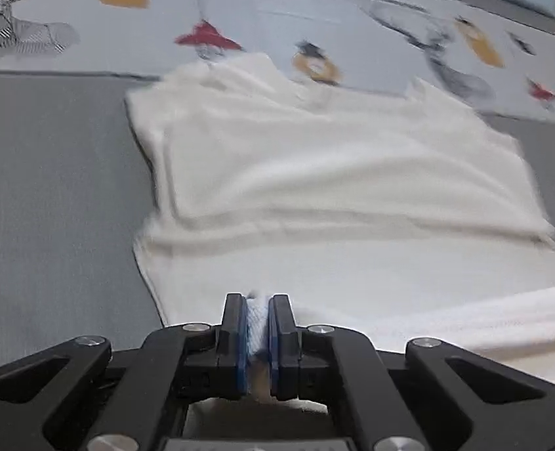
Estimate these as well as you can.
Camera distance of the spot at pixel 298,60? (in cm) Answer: 58.6
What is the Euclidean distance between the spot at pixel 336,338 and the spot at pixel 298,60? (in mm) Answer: 531
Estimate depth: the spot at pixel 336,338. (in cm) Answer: 10.8
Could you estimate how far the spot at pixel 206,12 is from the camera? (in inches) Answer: 22.9
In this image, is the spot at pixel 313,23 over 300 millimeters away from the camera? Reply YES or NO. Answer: YES
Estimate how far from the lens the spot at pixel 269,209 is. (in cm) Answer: 43.6
